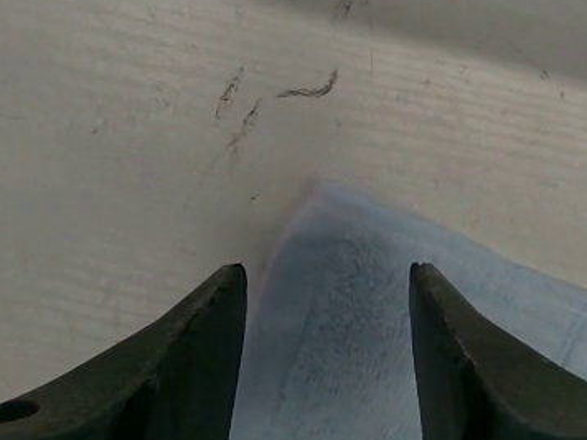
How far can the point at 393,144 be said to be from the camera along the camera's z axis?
0.534 feet

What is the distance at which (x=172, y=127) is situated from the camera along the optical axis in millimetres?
163

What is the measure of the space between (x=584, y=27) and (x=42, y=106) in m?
0.14

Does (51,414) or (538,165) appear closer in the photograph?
(51,414)

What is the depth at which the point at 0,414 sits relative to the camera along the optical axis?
76mm

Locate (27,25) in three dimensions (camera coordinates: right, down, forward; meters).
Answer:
(-0.064, -0.047, 0.159)

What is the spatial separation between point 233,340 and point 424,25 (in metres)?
0.09

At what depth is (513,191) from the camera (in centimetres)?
16.4

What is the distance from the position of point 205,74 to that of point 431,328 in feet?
0.29

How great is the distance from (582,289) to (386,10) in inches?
3.59

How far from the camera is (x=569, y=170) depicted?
0.16 metres

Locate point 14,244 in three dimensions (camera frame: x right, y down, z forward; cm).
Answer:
(-6.9, 0.6, 16.9)

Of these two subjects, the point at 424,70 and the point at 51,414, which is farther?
the point at 424,70

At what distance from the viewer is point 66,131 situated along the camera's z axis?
0.537ft

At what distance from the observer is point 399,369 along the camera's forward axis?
0.17 metres

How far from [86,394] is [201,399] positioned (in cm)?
2.5

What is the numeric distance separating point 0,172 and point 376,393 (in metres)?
0.11

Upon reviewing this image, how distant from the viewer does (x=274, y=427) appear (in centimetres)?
17.7

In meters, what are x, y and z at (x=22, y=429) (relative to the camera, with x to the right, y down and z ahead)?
(-0.026, 0.020, 0.067)

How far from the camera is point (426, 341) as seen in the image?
114 millimetres
